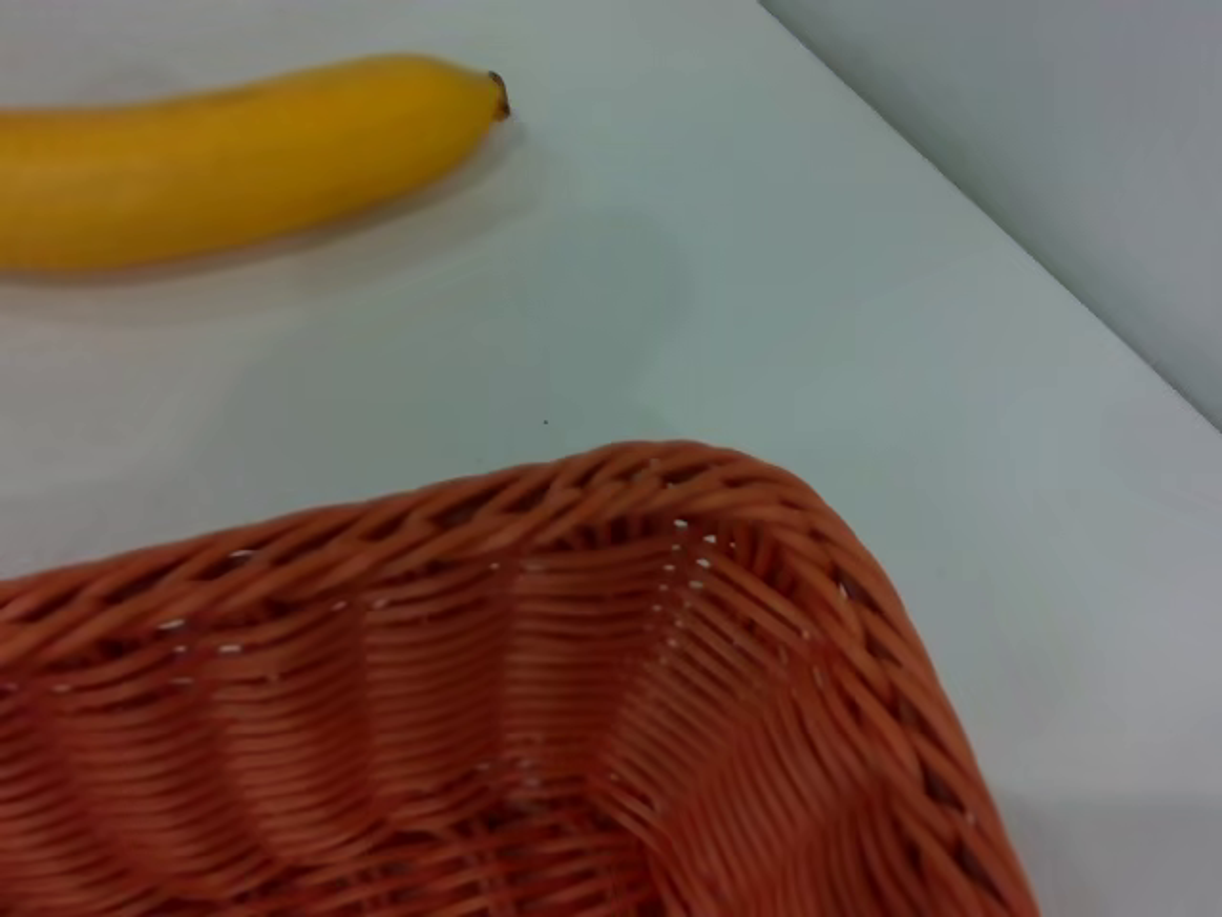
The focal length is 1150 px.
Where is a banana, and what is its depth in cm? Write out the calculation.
Pixel: (210, 161)
Edge pixels: (240, 87), (262, 242)
Apparent span = √((262 − 240)² + (242 − 87)²) = 157 px
Real span ≈ 3.8 cm
Distance = focal length × real span / apparent span = 1150 × 3.8 / 157 = 27.8 cm
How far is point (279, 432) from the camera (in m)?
0.286
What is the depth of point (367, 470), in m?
0.284
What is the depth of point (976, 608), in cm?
29.1
